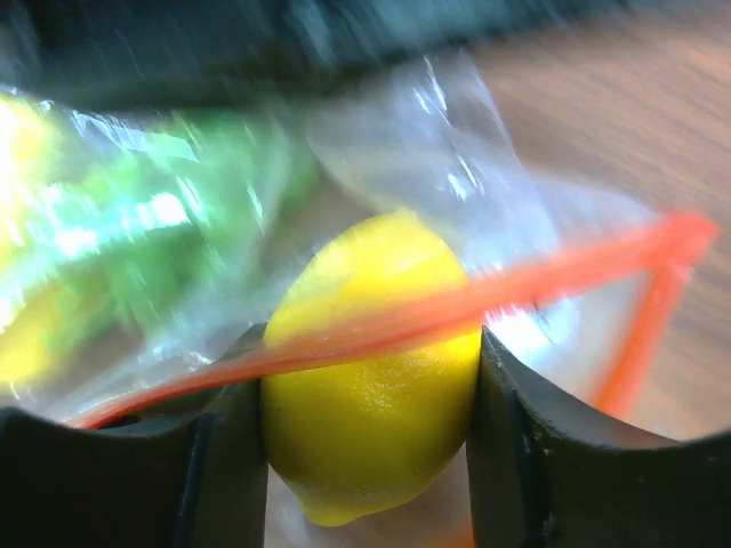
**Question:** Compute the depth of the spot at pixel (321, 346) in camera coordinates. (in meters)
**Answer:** 0.107 m

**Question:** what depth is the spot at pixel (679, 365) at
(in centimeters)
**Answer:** 16.2 cm

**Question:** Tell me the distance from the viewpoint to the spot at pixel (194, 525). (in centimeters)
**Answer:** 6.9 cm

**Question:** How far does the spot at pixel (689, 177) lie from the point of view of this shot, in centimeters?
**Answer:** 16.8 cm

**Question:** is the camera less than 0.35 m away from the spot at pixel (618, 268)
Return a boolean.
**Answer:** true

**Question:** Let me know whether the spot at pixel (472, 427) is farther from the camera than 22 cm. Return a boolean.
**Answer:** false

